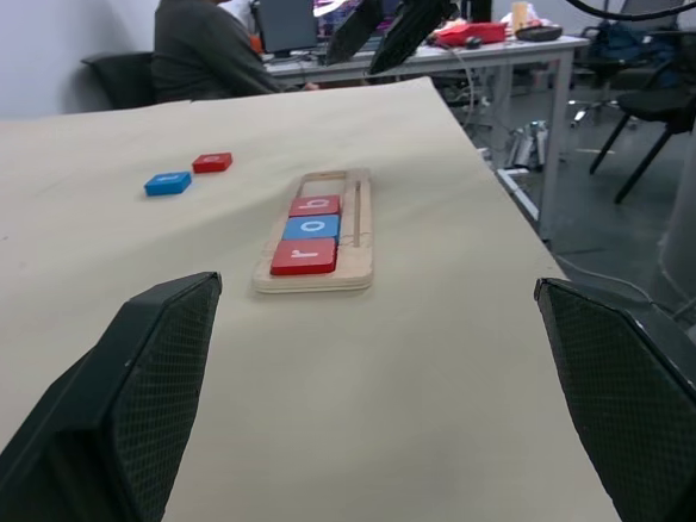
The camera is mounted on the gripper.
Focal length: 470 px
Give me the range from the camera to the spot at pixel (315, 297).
8.8 inches
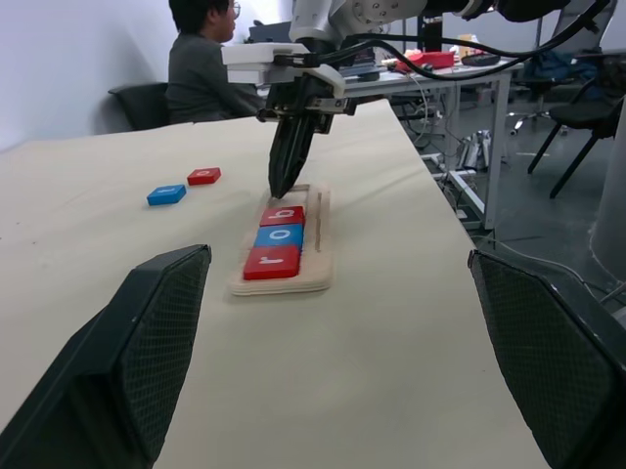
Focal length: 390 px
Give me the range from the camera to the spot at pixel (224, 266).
10.5 inches
